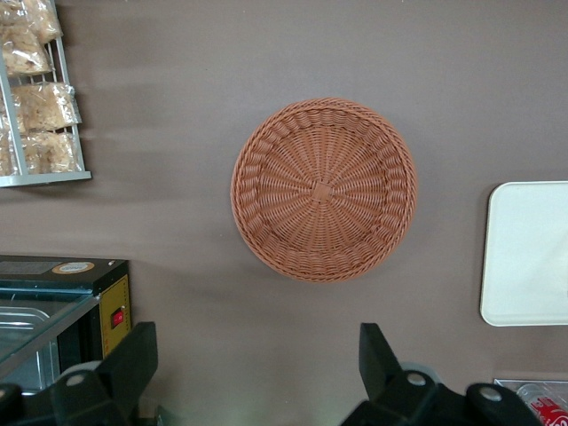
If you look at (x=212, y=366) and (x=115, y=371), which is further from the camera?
(x=212, y=366)

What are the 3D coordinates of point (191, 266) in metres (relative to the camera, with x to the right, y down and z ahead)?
(-0.173, 0.089, 0.625)

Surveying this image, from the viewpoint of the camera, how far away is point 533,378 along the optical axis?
25.78 inches

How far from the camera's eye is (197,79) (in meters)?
0.566

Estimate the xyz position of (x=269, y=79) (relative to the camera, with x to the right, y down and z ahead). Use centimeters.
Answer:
(-2.8, -22.7, 56.4)

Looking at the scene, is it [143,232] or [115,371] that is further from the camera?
[143,232]

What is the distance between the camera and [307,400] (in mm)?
671

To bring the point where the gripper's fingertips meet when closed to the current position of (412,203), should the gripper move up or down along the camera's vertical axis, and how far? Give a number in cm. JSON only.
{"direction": "up", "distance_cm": 7.4}

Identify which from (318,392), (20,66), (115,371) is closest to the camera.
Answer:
(115,371)

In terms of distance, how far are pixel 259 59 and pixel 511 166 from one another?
46.2cm

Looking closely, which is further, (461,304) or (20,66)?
(461,304)

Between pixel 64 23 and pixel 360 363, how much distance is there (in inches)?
26.73

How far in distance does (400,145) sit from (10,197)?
674mm

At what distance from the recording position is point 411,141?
578 mm

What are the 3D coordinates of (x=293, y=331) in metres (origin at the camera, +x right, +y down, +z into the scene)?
(0.013, 0.214, 0.645)

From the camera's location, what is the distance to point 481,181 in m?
0.589

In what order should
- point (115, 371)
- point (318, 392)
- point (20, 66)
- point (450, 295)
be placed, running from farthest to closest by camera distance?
point (318, 392) > point (450, 295) > point (20, 66) > point (115, 371)

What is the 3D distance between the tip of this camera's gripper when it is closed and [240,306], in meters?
0.493

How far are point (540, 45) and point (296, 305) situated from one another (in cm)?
59.0

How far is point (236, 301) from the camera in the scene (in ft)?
2.087

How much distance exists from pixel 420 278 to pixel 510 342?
0.219 meters

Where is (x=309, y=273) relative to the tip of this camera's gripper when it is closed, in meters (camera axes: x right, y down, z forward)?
(0.050, 0.041, 0.408)

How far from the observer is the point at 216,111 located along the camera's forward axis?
575 millimetres

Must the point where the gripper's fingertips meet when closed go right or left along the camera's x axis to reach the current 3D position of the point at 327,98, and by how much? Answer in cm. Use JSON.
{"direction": "right", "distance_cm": 7.4}

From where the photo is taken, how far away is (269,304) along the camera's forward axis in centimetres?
63.6

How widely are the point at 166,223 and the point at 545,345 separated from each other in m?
0.737

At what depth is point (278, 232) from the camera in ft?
1.950
